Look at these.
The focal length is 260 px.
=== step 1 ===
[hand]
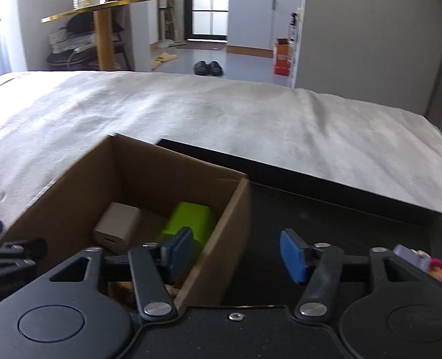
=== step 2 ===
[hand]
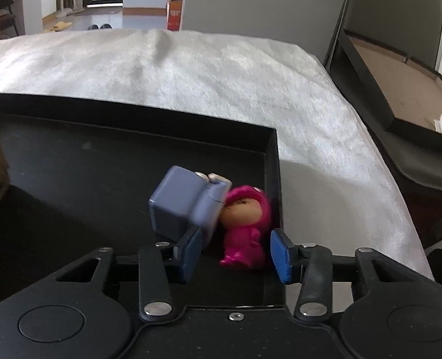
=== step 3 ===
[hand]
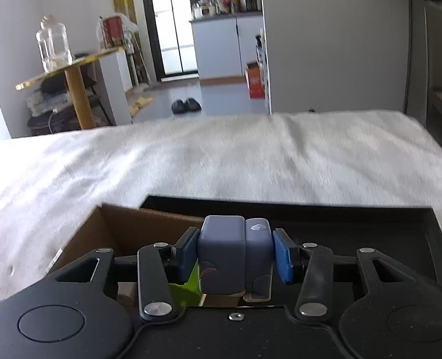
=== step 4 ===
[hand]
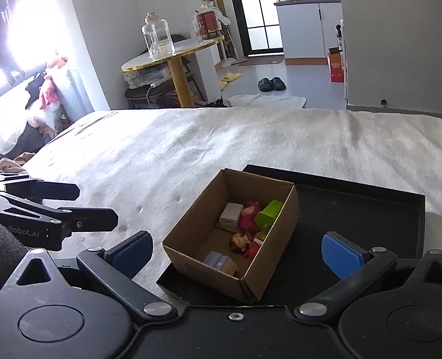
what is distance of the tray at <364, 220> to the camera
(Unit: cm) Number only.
43.9
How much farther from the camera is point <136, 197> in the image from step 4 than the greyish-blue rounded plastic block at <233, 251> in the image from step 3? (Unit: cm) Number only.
55.9
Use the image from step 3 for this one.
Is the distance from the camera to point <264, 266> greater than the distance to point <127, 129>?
nope
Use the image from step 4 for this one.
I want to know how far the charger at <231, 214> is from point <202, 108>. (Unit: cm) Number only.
65.6
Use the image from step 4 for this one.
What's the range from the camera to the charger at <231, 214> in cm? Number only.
49.8
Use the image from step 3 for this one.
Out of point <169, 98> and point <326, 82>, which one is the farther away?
point <169, 98>
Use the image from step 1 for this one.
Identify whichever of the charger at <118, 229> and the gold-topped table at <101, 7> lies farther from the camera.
gold-topped table
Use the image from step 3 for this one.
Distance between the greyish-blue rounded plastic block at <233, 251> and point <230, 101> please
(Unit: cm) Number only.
220.6
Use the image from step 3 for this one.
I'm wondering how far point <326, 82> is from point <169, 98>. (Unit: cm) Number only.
166.8
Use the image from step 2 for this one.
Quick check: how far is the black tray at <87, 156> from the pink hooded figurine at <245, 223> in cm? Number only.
16.5
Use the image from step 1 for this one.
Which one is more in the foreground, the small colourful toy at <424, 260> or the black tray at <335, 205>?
small colourful toy
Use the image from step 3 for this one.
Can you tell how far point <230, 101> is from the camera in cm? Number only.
220.6
